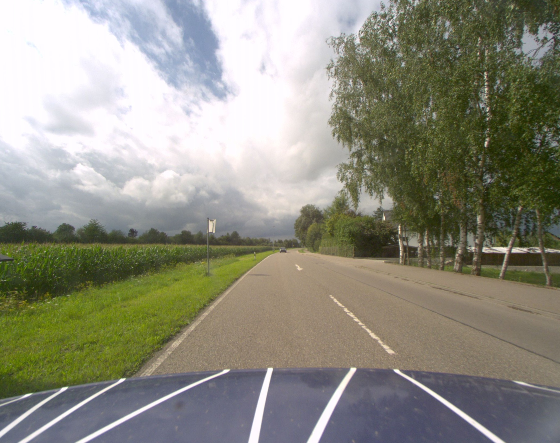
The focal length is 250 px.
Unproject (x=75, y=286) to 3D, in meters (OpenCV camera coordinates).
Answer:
(-8.60, 2.74, 9.80)

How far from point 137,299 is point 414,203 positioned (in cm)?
1231

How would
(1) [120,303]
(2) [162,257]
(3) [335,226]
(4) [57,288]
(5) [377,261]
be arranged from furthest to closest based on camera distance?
(3) [335,226]
(5) [377,261]
(2) [162,257]
(4) [57,288]
(1) [120,303]

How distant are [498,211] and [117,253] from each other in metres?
17.5

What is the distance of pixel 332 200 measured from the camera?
1662 inches

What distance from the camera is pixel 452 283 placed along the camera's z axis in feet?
30.6

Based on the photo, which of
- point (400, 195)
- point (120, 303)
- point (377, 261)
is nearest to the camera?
point (120, 303)

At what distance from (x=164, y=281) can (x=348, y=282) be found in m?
8.63

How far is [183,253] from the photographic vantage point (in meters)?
22.3

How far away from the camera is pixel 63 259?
936cm

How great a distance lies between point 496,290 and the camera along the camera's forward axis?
26.1 feet

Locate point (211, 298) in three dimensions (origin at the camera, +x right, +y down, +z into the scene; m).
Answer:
(-2.10, 2.38, 7.29)

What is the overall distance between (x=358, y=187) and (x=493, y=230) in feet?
21.3

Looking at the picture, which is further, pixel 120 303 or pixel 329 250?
pixel 329 250

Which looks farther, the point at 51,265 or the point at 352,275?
the point at 352,275

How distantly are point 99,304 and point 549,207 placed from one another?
501 inches

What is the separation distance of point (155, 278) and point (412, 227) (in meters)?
15.6

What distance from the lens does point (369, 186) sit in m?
16.2

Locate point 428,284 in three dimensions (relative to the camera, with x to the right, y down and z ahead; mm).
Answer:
(5426, 2324, 9024)

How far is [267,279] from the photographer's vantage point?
1172cm

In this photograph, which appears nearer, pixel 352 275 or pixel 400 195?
pixel 352 275

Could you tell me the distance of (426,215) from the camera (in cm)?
1276

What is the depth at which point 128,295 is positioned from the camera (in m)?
7.58
